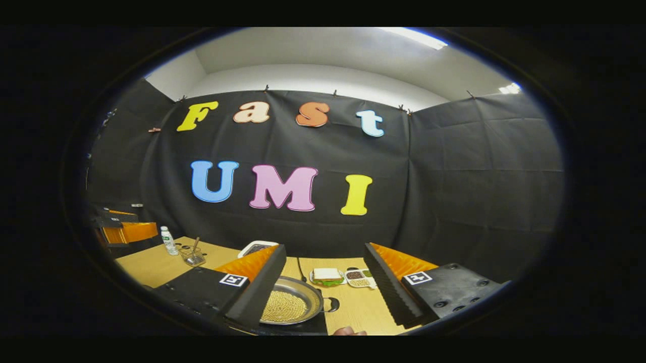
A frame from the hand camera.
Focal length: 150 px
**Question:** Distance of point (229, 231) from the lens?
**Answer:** ~31.2 in

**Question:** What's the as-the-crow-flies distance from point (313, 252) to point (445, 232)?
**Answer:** ~33.3 in

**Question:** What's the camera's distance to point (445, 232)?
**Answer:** ~25.8 in

